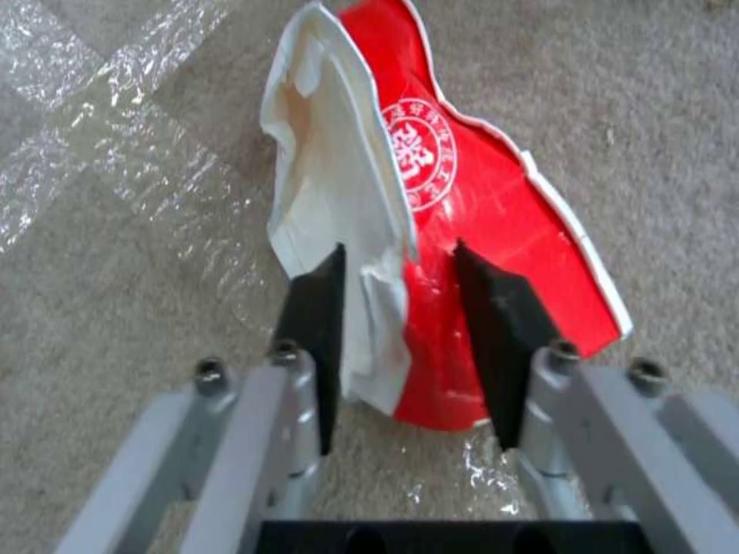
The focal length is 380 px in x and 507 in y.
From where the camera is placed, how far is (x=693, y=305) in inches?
6.17

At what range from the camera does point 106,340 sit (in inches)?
6.44

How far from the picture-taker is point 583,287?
141 millimetres

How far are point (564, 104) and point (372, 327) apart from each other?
0.150 m

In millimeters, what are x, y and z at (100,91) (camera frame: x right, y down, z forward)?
(-154, -80, 213)

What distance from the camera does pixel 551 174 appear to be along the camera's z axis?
18.0 cm

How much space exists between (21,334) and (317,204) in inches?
5.61

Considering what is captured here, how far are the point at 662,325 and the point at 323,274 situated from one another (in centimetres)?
14.4

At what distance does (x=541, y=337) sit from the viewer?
3.38 inches

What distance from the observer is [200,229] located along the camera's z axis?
0.586ft

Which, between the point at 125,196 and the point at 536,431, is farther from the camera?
the point at 125,196

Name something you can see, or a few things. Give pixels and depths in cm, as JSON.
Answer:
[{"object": "crushed red-and-white paper cup", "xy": [477, 200], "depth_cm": 14.2}]

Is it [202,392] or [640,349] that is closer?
[202,392]

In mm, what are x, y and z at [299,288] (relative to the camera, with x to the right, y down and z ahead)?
(-19, 2, 101)

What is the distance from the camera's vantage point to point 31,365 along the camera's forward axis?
16.2 centimetres

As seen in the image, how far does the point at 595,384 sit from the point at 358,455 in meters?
0.095

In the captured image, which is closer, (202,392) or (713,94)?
(202,392)

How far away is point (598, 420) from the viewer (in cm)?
6.6
